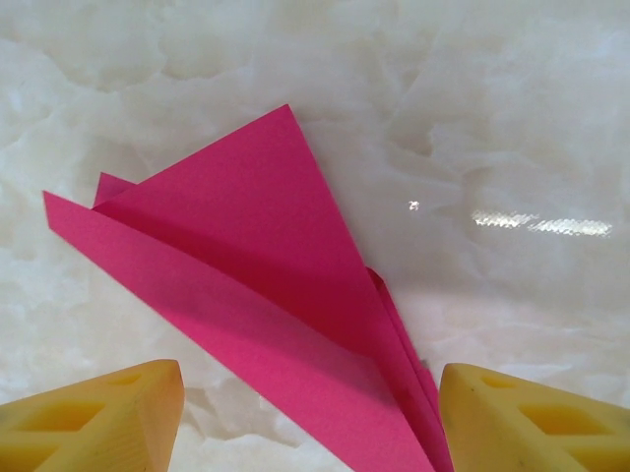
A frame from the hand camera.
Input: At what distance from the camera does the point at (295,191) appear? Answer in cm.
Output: About 12.1 centimeters.
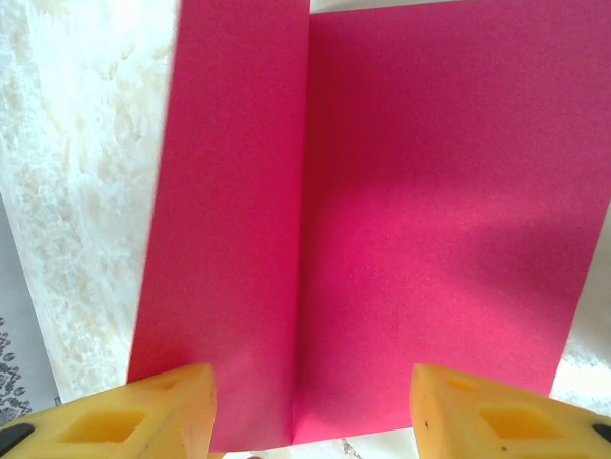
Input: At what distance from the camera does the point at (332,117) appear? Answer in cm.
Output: About 12.8 centimeters.
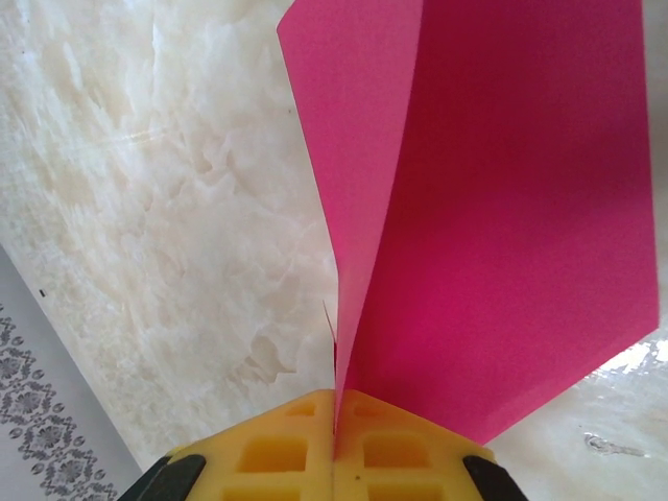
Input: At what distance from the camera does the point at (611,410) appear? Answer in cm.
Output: About 11.4 centimeters.
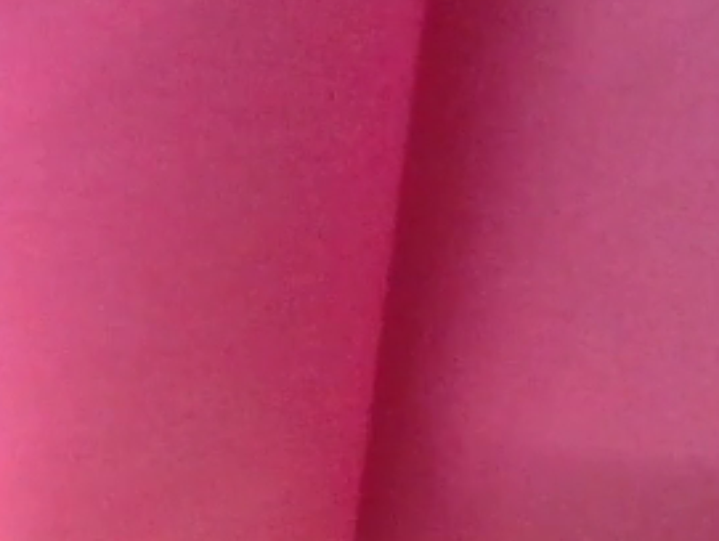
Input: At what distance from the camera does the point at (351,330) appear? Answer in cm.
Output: About 8.7 centimeters.
